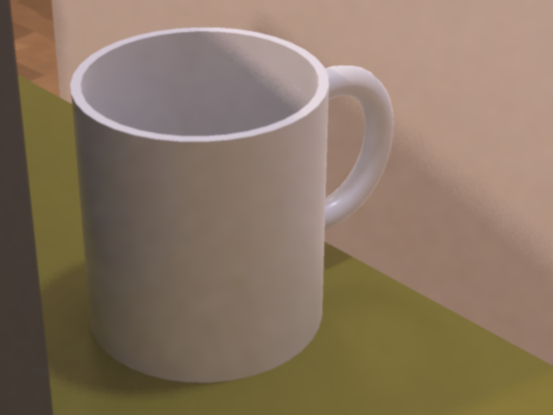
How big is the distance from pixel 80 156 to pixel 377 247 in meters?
0.43

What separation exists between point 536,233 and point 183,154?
38.2 centimetres

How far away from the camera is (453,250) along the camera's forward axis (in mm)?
767

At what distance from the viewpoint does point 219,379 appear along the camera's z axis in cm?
41.4

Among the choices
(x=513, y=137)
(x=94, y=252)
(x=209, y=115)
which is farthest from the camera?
(x=513, y=137)

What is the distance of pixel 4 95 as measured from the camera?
0.896 ft

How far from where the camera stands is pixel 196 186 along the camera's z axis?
378 millimetres

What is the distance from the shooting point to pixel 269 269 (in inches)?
15.73

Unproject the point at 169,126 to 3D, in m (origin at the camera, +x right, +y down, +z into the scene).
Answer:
(-0.036, -0.027, 0.449)

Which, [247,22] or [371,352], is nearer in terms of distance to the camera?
[371,352]

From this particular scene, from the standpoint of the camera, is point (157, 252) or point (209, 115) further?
point (209, 115)

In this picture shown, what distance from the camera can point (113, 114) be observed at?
432 mm

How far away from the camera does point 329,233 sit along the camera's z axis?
84.2 centimetres

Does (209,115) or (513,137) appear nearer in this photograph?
(209,115)

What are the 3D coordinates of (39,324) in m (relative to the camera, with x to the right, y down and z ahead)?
(-0.054, 0.026, 0.304)

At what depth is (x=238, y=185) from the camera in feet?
1.25

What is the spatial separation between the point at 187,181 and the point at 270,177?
0.080ft

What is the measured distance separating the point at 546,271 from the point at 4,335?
0.47 m

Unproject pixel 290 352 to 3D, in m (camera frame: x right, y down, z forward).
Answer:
(0.004, 0.046, 0.423)

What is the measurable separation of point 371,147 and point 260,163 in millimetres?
85

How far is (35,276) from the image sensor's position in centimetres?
29.8

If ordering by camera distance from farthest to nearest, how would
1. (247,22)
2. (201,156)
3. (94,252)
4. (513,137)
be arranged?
(247,22) > (513,137) > (94,252) > (201,156)

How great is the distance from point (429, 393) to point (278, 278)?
0.06m
